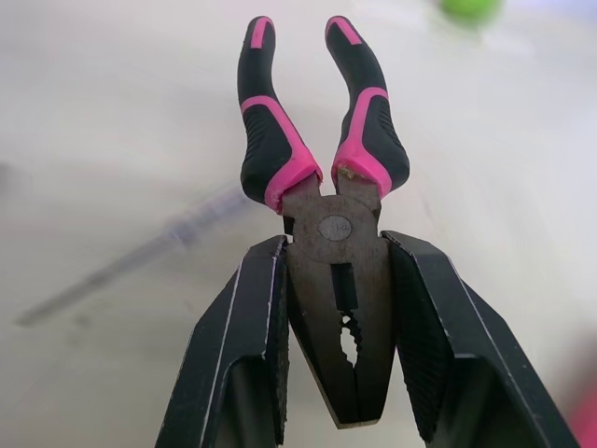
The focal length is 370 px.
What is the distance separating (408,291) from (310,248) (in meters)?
0.03

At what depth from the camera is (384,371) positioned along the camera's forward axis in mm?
79

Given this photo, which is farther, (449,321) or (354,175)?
(354,175)

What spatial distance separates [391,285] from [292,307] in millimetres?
23

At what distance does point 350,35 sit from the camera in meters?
0.15

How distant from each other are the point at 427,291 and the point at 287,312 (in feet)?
0.11

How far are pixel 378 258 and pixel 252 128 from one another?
56 millimetres

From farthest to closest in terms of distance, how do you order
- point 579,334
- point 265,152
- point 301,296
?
1. point 579,334
2. point 265,152
3. point 301,296

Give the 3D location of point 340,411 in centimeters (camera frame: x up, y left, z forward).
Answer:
(-4.1, -0.9, 7.9)

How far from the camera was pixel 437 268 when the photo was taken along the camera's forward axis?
0.07 meters

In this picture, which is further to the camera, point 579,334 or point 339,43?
point 579,334

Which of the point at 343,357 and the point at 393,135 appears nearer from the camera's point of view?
the point at 343,357

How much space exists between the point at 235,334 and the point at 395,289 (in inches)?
1.54

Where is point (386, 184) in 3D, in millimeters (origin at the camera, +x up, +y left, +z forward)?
(11, -25, 103)

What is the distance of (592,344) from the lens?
173 mm

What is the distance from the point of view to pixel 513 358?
58 millimetres

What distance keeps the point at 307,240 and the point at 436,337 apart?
0.04 metres

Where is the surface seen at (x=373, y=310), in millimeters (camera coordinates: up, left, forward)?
(-19, -17, 81)

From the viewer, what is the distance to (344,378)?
7.9 centimetres

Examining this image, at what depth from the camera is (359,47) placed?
0.465 ft

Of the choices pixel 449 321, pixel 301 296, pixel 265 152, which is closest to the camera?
pixel 449 321

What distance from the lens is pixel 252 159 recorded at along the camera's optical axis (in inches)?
4.11

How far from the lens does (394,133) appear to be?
0.11m
